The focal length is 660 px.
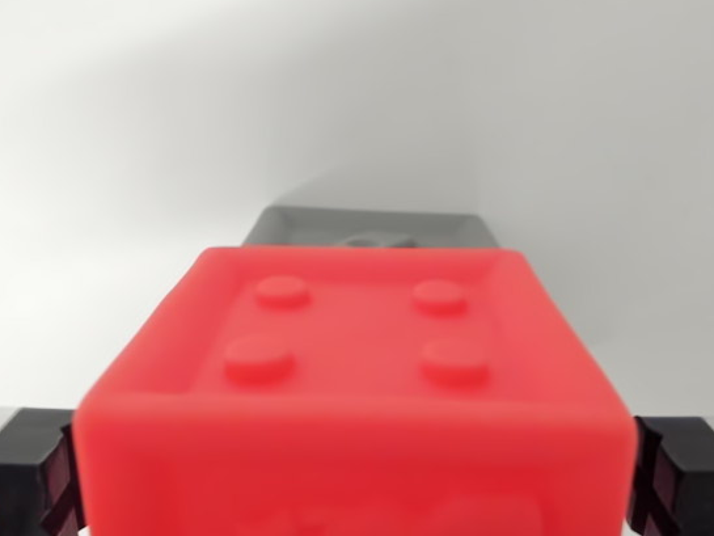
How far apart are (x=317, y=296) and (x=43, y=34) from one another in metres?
0.109

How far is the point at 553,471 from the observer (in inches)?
2.61

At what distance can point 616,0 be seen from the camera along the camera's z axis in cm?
15.1

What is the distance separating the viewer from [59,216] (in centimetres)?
17.1

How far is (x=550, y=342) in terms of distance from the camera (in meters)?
0.081

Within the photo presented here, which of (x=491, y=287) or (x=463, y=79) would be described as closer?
(x=491, y=287)

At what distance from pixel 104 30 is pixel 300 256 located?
0.296ft

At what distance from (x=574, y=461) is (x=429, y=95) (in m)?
0.111

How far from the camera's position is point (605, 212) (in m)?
0.166

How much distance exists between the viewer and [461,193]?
16.6cm

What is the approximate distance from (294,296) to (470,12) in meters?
0.095

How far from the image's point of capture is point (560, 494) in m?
0.067

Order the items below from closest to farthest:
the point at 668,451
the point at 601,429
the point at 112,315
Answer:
the point at 601,429 < the point at 668,451 < the point at 112,315

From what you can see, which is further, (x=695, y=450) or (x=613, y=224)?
(x=613, y=224)

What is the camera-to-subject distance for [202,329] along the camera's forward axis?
0.274 feet

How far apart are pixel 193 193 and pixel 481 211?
0.239 feet

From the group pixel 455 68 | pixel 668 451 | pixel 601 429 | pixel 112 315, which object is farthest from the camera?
pixel 112 315

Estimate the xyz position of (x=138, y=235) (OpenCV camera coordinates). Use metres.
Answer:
(-0.056, -0.008, 0.172)

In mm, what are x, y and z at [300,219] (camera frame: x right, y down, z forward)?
(-14, -12, 164)

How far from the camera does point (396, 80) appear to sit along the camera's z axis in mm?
158

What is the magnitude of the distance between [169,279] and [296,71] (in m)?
0.063

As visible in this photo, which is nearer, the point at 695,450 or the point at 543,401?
the point at 543,401

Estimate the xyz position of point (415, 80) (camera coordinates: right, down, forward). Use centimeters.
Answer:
(1.4, -4.5, 15.7)
